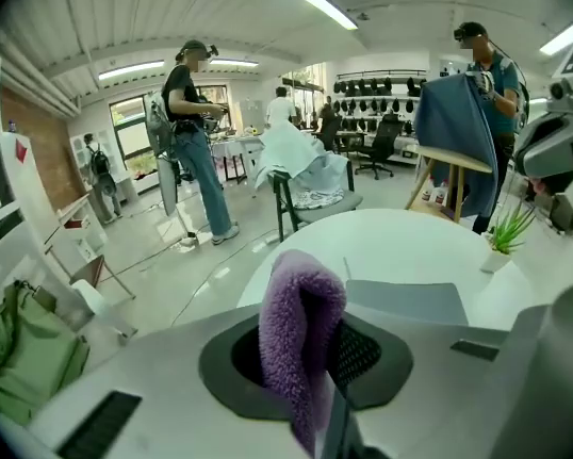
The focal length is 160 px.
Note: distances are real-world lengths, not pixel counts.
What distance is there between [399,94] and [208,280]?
4224mm

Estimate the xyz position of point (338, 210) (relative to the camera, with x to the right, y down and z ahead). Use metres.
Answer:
(0.265, -0.098, 0.790)

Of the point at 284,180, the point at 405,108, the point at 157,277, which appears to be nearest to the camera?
the point at 284,180

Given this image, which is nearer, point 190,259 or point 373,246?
point 373,246

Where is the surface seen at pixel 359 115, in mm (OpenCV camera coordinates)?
(1540, -2459, 2767)

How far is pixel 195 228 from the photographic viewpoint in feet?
5.596

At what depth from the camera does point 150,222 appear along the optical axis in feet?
6.533

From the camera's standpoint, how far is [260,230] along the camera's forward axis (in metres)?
1.507

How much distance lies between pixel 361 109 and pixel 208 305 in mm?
4046

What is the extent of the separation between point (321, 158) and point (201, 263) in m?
1.219

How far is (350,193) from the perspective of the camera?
93.7 centimetres

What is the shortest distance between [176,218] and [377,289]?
240.0cm

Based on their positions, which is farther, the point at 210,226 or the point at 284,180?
the point at 210,226

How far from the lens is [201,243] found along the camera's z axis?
145.8 cm

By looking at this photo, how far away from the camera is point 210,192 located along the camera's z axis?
3.898 ft

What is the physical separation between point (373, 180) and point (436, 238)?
242.0 cm

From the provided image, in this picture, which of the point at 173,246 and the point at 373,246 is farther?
the point at 173,246

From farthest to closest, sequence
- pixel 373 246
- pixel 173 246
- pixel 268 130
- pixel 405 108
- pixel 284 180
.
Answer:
pixel 405 108, pixel 173 246, pixel 268 130, pixel 284 180, pixel 373 246

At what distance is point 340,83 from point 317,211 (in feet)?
12.215

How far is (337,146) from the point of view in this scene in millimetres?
2867

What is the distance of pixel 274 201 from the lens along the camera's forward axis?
77.27 inches

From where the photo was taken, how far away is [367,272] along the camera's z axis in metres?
0.212

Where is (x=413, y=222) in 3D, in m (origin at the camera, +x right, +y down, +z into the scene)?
(0.268, -0.013, 0.280)
